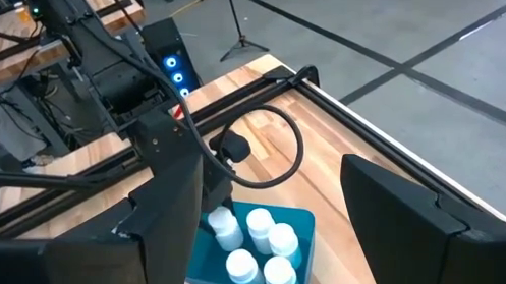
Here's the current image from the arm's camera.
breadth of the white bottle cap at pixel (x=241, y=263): 4 centimetres.
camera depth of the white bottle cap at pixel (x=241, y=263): 44 centimetres.
